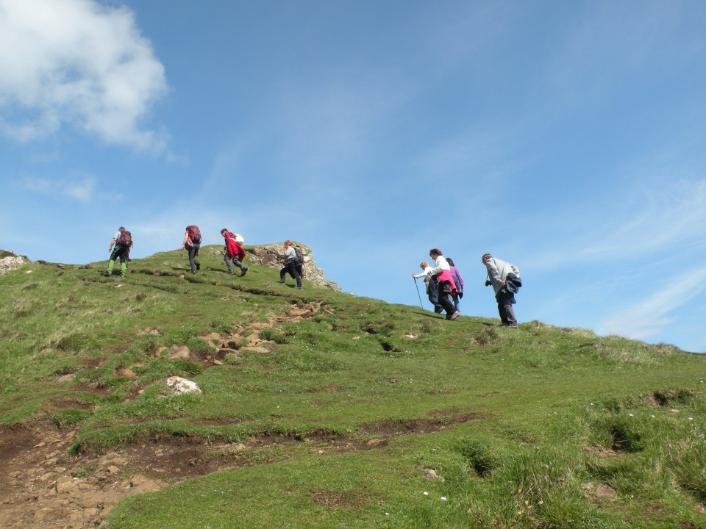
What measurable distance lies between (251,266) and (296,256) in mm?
13799

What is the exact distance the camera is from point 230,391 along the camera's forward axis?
1777cm

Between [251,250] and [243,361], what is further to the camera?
[251,250]

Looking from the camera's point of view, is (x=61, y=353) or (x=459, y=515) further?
(x=61, y=353)

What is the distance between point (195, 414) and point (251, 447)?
3.01 metres

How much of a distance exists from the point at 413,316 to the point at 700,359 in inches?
558

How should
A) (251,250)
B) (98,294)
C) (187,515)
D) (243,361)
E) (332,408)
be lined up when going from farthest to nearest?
(251,250) > (98,294) > (243,361) > (332,408) > (187,515)

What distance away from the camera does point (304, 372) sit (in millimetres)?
20594

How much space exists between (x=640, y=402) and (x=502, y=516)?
267 inches

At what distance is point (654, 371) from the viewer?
18812 millimetres

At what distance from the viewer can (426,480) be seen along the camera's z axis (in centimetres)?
1010

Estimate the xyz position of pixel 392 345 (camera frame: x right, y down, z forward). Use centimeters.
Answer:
(190, 392, 2520)

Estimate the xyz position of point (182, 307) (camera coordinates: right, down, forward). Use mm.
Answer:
(-9861, 2481, 30141)

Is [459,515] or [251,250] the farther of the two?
[251,250]

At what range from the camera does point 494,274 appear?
86.4 ft

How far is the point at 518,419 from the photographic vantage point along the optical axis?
1278 centimetres

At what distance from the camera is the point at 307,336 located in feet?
84.0

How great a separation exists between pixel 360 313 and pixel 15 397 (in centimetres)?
1778

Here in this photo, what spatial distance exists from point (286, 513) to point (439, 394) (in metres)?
9.02

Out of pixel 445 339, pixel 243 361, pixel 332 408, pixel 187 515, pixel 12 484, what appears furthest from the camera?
pixel 445 339

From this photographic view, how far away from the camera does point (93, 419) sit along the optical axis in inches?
580

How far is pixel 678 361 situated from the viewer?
2070 cm

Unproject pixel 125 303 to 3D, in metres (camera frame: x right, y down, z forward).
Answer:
(-13.24, 2.25, 30.39)
